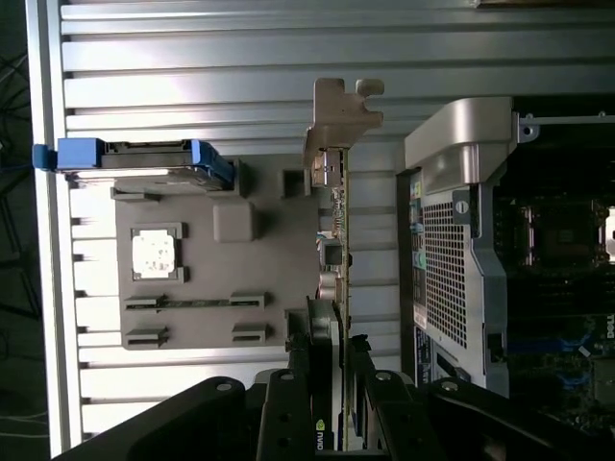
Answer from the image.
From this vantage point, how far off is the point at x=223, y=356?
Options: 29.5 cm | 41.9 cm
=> 41.9 cm
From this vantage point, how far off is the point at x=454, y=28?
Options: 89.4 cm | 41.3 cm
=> 41.3 cm
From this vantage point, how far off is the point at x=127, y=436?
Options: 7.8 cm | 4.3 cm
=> 7.8 cm
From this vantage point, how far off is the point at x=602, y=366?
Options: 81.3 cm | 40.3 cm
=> 40.3 cm
